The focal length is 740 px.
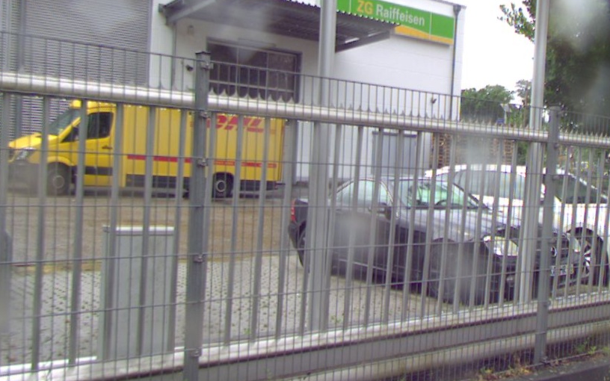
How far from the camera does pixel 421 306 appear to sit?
280 inches

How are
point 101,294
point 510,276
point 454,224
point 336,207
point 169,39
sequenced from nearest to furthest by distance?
point 336,207 < point 454,224 < point 510,276 < point 101,294 < point 169,39

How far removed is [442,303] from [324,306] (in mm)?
1258

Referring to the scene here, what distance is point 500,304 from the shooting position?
21.3 ft

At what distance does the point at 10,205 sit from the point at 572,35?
33.2ft

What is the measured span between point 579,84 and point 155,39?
16.6 m

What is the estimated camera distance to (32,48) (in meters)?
22.9

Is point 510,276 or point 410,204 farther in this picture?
point 510,276

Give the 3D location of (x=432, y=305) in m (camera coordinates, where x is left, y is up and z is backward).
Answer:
(-1.21, -1.04, -6.90)

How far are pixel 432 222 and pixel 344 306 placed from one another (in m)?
3.29

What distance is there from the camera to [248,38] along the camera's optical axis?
26.8 metres

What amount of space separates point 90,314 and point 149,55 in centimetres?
1938

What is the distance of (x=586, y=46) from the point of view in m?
11.2

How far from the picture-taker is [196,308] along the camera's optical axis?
679cm

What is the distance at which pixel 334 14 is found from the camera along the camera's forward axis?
14.0 feet

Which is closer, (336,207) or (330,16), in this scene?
(336,207)

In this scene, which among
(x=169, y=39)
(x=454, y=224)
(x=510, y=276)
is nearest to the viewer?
(x=454, y=224)

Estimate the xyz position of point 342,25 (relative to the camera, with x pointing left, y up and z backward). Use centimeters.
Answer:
(-21, 90, -419)

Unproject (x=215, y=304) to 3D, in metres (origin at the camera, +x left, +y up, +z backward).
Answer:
(0.84, -1.04, -7.15)

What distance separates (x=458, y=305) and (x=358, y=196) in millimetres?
3730

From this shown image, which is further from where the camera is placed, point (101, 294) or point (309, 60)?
point (309, 60)

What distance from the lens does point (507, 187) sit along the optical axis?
14.3 feet

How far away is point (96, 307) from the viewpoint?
679cm
